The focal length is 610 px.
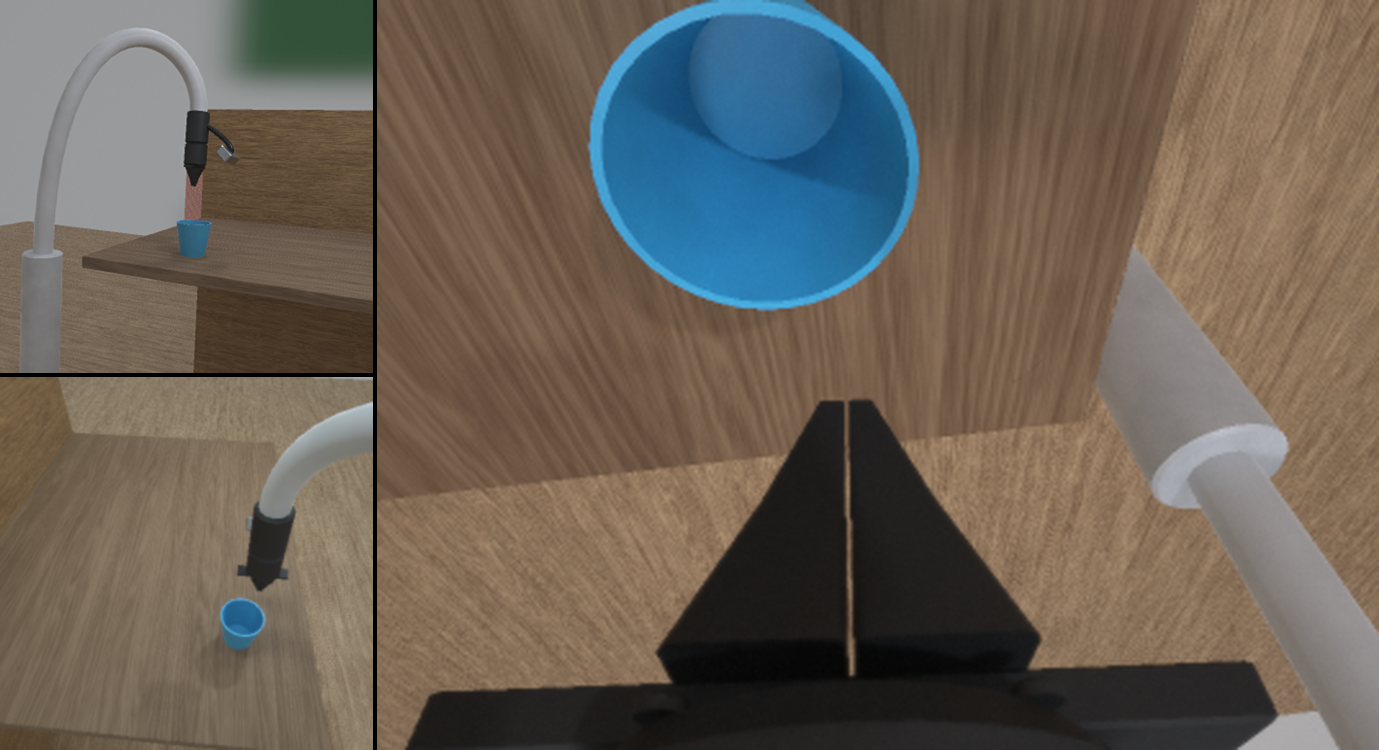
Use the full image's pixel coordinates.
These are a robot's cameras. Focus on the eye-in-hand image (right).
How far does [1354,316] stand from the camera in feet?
5.40

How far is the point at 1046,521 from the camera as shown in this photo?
217.7cm

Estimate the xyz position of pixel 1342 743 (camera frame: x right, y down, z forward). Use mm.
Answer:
(219, 174, 298)

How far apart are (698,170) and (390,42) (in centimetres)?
11.4

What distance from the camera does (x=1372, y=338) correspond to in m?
1.71

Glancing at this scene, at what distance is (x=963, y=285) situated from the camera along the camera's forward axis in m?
0.31

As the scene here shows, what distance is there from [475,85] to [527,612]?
247.4cm

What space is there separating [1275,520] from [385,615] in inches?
107.23

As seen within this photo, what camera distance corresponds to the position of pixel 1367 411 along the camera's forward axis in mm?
1941

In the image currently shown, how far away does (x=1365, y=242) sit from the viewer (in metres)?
1.48

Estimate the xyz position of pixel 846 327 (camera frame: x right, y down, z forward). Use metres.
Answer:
(-0.018, -0.026, 0.322)

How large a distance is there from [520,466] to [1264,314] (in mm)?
1742

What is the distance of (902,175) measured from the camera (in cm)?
18.3

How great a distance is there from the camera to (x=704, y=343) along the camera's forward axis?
319 mm

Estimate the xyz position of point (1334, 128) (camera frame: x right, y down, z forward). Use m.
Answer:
(0.929, -0.504, 1.263)

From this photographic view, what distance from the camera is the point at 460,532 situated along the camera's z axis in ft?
6.07
